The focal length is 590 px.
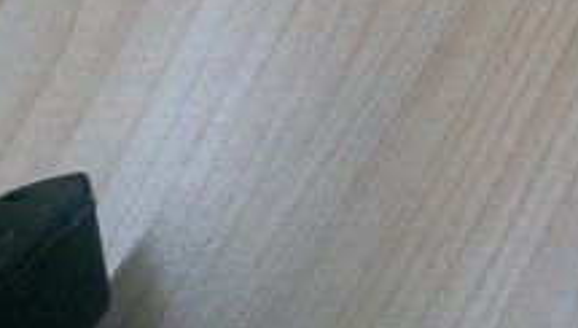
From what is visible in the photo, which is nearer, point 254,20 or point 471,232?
point 471,232

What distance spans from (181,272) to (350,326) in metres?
0.030

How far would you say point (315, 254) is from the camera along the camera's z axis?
99 mm

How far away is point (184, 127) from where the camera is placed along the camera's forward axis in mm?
112

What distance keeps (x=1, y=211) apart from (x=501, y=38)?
0.305ft

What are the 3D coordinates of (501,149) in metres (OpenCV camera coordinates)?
(0.039, -0.003, 0.104)

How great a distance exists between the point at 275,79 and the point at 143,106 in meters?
0.026

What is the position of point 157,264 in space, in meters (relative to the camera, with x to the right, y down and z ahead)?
(-0.022, 0.017, 0.101)

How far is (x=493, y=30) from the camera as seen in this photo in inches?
4.58

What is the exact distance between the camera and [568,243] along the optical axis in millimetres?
96

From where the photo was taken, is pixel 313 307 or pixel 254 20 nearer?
pixel 313 307

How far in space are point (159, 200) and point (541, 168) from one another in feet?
0.226

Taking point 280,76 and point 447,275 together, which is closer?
point 447,275

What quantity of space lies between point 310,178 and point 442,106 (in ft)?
0.095

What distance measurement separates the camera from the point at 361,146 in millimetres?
107

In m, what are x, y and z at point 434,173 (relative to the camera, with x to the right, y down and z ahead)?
(0.026, 0.002, 0.104)

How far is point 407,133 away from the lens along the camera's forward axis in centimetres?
10.8

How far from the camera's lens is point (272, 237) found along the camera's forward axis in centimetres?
10.1

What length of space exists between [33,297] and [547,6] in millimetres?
107

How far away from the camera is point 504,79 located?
11.1 centimetres

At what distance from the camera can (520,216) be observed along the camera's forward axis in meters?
0.098
